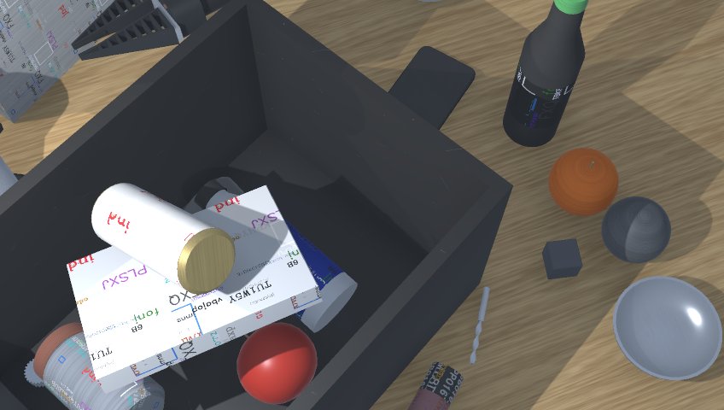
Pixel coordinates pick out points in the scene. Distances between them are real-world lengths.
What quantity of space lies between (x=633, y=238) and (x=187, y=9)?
49.8 cm

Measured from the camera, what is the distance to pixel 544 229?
957 mm

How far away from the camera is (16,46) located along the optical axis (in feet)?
3.094

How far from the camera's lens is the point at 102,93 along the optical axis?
1.026m

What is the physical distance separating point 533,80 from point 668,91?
226 mm

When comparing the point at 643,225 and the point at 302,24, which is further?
the point at 302,24

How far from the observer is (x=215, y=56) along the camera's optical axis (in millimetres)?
824

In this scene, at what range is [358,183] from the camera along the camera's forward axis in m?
0.929

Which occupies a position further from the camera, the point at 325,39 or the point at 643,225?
the point at 325,39

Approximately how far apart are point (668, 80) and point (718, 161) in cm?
11.1

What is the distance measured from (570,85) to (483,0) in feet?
0.756

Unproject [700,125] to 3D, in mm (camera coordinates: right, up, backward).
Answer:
(376, 89, -1014)

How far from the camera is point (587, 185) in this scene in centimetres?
91.1

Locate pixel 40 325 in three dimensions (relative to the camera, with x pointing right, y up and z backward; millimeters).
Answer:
(-309, -115, -879)

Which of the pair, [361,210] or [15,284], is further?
[361,210]

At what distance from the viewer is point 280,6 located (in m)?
1.081

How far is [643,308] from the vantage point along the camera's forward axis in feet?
3.002
